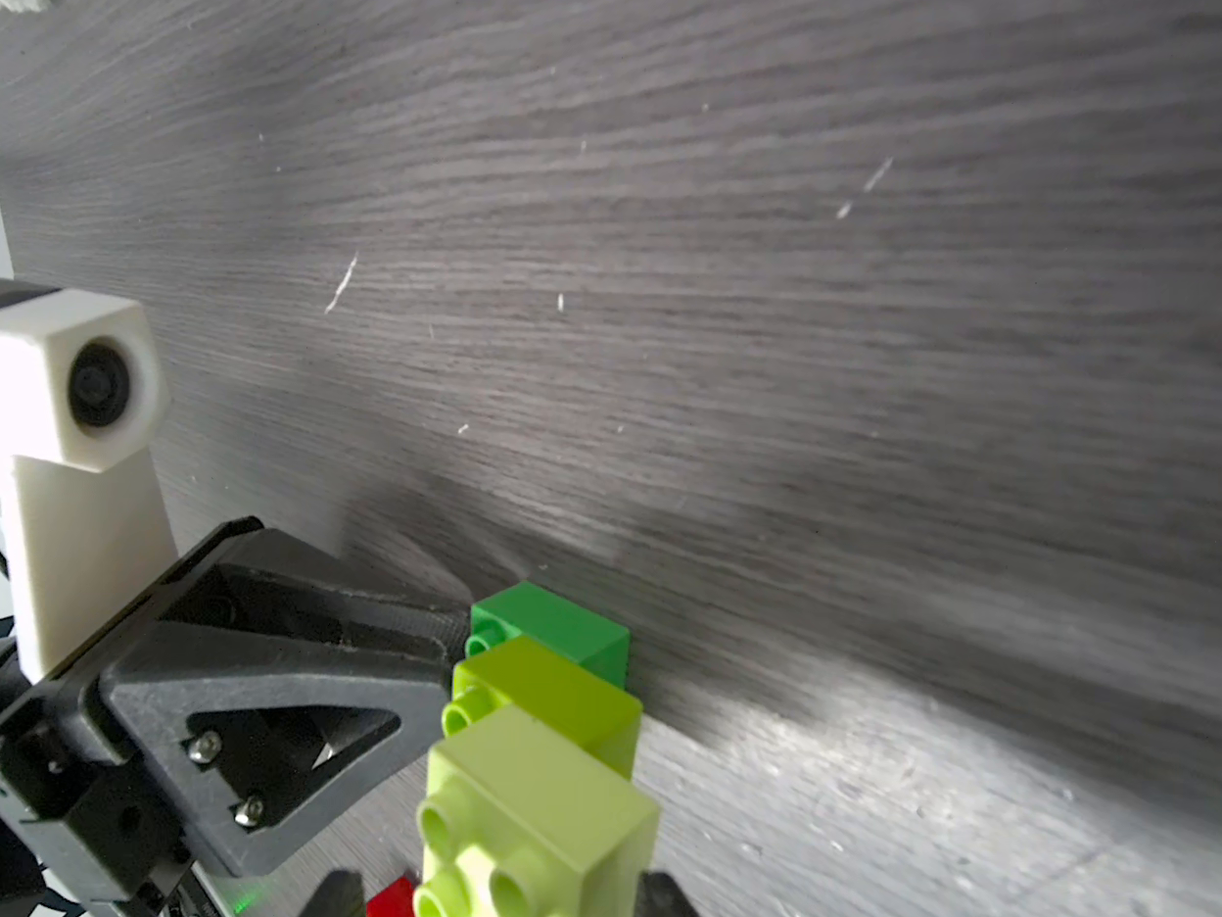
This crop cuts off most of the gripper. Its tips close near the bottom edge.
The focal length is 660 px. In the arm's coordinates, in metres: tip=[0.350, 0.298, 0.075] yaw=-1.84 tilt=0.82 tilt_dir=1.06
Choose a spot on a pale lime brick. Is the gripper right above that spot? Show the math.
Pale lime brick: pixel (542, 808)
Spot straight below the gripper: (530, 898)
Error right in the image ≈ -0.003 m
Error up in the image ≈ 0.010 m
Image right, in the arm's axes = (cos(yaw), sin(yaw)) = (cos(-1.84), sin(-1.84)) = (-0.266, -0.964)
Image up, in the arm's axes = (-sin(yaw), cos(yaw)) = (0.964, -0.266)
Move = error right × image right + error up × image up = -0.003 × (-0.266, -0.964) + 0.010 × (0.964, -0.266) = (0.010, 0.000) m
Goal = tip + move = (0.350, 0.298) + (0.010, 0.000) = (0.360, 0.298) m
Length of the move = √(0.010² + 0.000²) = 0.010 m
Lined up (within 0.02 m)? 0.010 < 0.02, so yes
